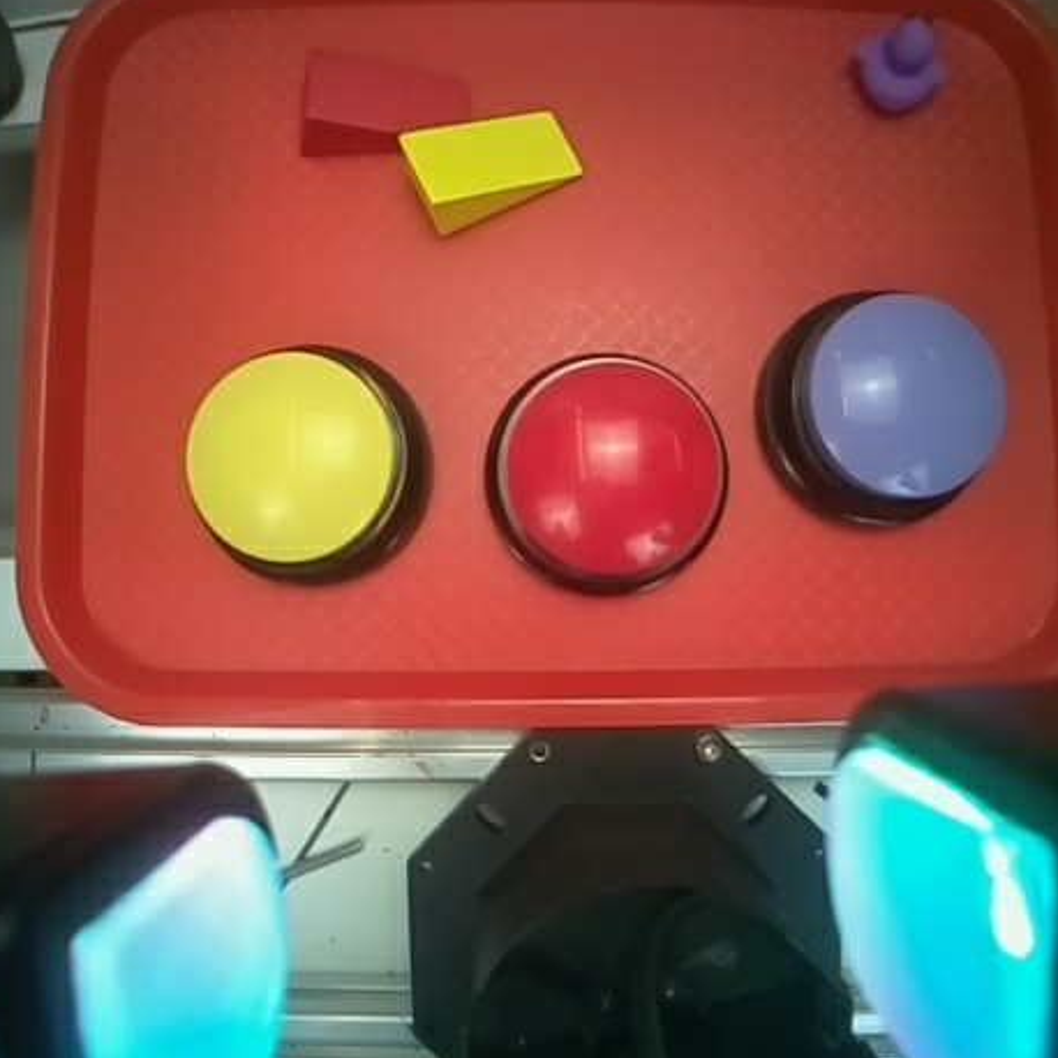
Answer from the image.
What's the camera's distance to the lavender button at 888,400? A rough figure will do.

0.26 m

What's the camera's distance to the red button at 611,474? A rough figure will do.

0.26 m

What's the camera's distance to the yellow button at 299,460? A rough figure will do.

0.25 m

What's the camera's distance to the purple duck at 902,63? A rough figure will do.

0.28 m

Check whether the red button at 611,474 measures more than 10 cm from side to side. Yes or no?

No

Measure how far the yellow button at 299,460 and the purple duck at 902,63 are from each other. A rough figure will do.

0.27 m

